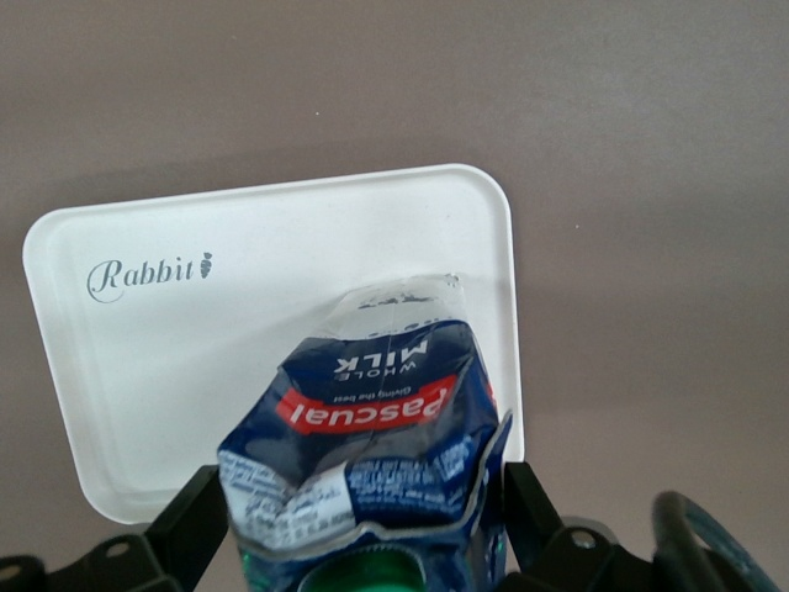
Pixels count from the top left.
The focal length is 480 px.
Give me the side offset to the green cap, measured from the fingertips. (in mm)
5 right
